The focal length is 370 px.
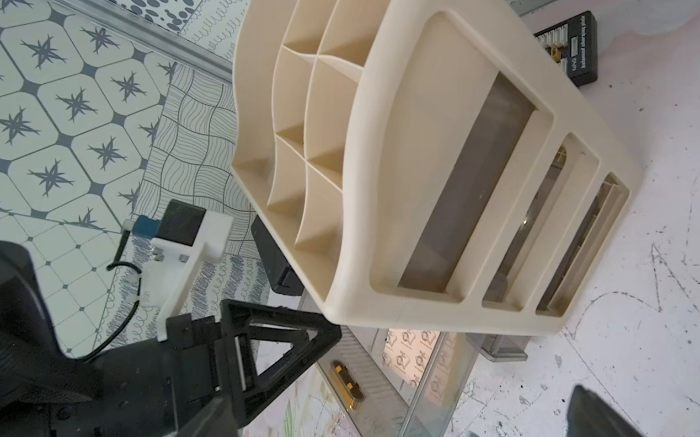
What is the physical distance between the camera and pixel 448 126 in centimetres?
17.0

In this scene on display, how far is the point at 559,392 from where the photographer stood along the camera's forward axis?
31.0 cm

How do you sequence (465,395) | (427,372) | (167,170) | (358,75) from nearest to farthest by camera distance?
1. (358,75)
2. (427,372)
3. (465,395)
4. (167,170)

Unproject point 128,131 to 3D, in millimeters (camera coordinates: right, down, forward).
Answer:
(-375, -141, 694)

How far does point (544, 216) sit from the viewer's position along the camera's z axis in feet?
0.858

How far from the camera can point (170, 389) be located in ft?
0.776

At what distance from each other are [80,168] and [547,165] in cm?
70.5

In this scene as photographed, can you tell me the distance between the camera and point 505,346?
296 millimetres

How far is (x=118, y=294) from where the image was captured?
67.8cm

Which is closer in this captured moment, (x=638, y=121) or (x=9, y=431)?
(x=9, y=431)

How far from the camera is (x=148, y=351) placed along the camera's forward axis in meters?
0.252

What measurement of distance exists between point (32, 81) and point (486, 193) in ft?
2.348

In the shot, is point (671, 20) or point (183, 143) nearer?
point (671, 20)

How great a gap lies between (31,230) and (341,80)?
633 millimetres

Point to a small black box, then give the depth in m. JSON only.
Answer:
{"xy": [571, 48], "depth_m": 0.346}

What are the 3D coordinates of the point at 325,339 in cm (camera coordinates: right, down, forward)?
(-1.5, 7.5, 25.6)

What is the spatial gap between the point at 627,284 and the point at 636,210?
59 mm

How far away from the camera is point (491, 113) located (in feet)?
0.623
